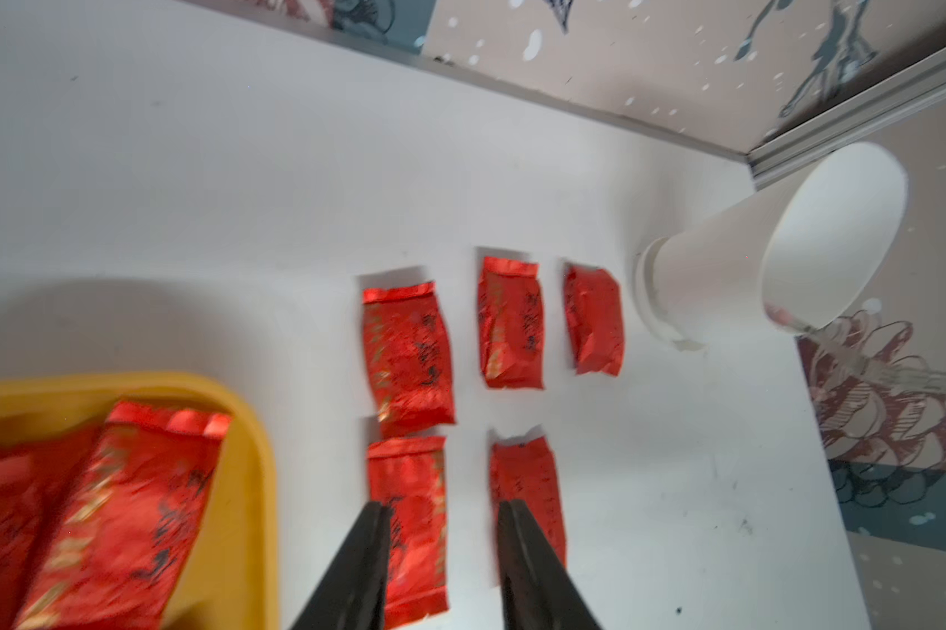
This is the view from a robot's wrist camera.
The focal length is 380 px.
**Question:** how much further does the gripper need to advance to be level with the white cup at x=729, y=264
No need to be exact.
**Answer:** 0.23 m

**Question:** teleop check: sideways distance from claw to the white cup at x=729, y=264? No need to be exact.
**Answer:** right by 0.23 m

